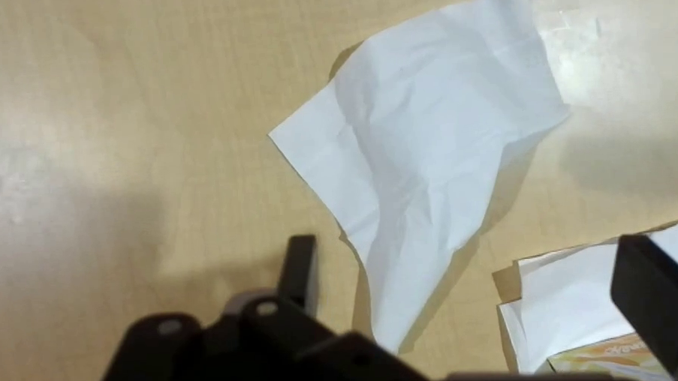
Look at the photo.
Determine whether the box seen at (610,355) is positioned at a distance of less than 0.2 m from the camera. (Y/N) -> N.
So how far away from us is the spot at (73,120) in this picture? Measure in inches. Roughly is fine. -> 14 in.
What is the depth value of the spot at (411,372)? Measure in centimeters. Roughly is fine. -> 9 cm.
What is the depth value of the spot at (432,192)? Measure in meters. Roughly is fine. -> 0.31 m.
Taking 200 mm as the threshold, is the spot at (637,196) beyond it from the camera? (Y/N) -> Y.
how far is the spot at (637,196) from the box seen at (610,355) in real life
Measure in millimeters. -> 105 mm.
